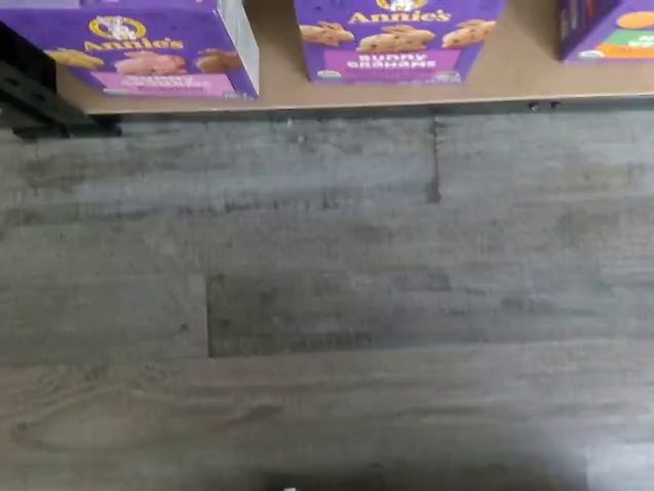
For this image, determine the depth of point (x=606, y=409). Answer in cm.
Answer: 60cm
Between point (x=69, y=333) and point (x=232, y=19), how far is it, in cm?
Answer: 37cm
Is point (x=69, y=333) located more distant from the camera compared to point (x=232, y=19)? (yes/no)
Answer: Yes
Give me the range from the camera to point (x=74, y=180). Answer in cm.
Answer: 63cm
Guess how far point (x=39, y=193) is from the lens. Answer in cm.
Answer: 63cm
